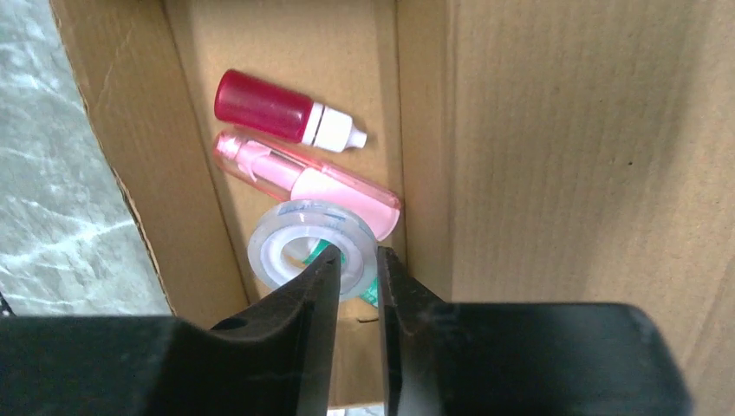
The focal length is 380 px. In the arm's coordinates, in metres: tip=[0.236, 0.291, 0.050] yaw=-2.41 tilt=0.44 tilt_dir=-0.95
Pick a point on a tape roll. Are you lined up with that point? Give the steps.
Tape roll: at (297, 220)
Spot straight below the gripper: (359, 250)
Error right in the image ≈ -0.024 m
Error up in the image ≈ 0.012 m
Image right, in the arm's axes = (cos(yaw), sin(yaw)) = (cos(-2.41), sin(-2.41)) = (-0.744, -0.668)
Image up, in the arm's axes = (-sin(yaw), cos(yaw)) = (0.668, -0.744)
Move = error right × image right + error up × image up = -0.024 × (-0.744, -0.668) + 0.012 × (0.668, -0.744) = (0.026, 0.007) m
Goal = tip + move = (0.236, 0.291) + (0.026, 0.007) = (0.262, 0.298) m
Distance to move = √(0.026² + 0.007²) = 0.027 m
Lined up (within 0.02 m)? 0.027 ≥ 0.02, so no
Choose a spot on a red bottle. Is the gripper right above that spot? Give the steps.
Red bottle: at (256, 104)
Spot straight below the gripper: (359, 250)
Error right in the image ≈ -0.038 m
Error up in the image ≈ 0.055 m
Image right, in the arm's axes = (cos(yaw), sin(yaw)) = (cos(-2.41), sin(-2.41)) = (-0.744, -0.668)
Image up, in the arm's axes = (-sin(yaw), cos(yaw)) = (0.668, -0.744)
Move = error right × image right + error up × image up = -0.038 × (-0.744, -0.668) + 0.055 × (0.668, -0.744) = (0.065, -0.016) m
Goal = tip + move = (0.236, 0.291) + (0.065, -0.016) = (0.301, 0.275) m
Distance to move = √(0.065² + (-0.016)²) = 0.067 m
Lined up (within 0.02 m)? 0.067 ≥ 0.02, so no
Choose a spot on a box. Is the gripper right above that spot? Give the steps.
Box: at (544, 108)
Spot straight below the gripper: (359, 250)
Error right in the image ≈ 0.051 m
Error up in the image ≈ 0.062 m
Image right, in the arm's axes = (cos(yaw), sin(yaw)) = (cos(-2.41), sin(-2.41)) = (-0.744, -0.668)
Image up, in the arm's axes = (-sin(yaw), cos(yaw)) = (0.668, -0.744)
Move = error right × image right + error up × image up = 0.051 × (-0.744, -0.668) + 0.062 × (0.668, -0.744) = (0.003, -0.080) m
Goal = tip + move = (0.236, 0.291) + (0.003, -0.080) = (0.239, 0.211) m
Distance to move = √(0.003² + (-0.080)²) = 0.080 m
Lined up (within 0.02 m)? 0.080 ≥ 0.02, so no
